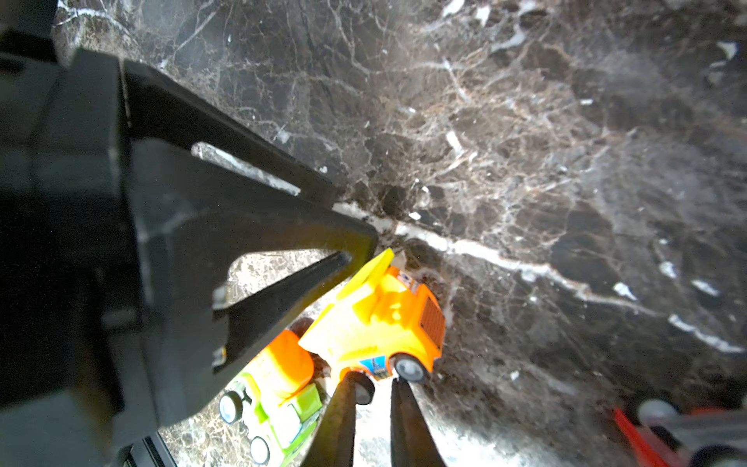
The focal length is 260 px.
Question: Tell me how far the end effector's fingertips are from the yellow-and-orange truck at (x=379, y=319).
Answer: 28mm.

